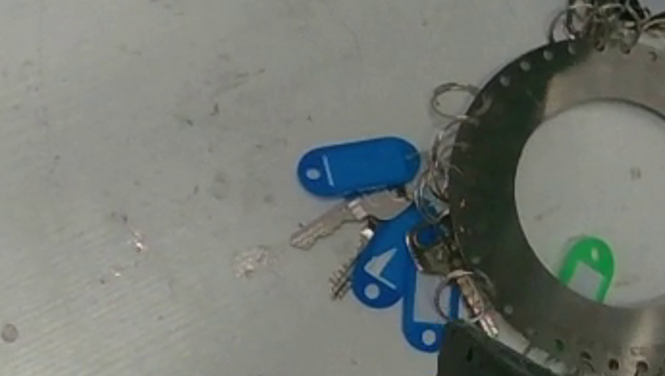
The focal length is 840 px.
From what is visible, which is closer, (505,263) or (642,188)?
(505,263)

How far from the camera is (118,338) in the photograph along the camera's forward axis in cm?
31.2

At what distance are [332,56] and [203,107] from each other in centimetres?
5.8

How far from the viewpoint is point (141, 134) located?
13.09 inches

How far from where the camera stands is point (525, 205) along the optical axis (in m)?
0.351

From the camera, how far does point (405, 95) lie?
0.354m

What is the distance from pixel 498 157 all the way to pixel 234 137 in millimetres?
105

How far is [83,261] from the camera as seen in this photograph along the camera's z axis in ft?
1.039

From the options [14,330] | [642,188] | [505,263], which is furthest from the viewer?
[642,188]

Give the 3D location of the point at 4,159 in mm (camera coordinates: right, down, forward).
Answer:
(-131, -12, 321)

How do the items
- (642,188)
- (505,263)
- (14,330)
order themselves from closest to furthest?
(14,330) → (505,263) → (642,188)

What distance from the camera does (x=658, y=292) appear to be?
35.1cm

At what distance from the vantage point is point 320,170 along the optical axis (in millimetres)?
337

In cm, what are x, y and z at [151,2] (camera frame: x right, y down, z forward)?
(-7.6, -7.7, 34.7)

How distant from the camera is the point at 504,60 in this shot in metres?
0.365

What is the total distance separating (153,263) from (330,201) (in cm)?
7.5

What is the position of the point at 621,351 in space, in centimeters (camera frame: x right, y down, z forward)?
(11.0, 6.4, 33.5)

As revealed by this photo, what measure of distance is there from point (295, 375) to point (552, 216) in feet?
0.401

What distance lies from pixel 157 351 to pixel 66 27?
0.139 metres

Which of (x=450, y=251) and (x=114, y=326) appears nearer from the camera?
(x=114, y=326)

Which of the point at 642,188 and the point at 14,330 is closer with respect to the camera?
the point at 14,330

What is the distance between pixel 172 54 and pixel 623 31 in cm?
18.9

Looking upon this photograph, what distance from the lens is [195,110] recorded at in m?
0.338
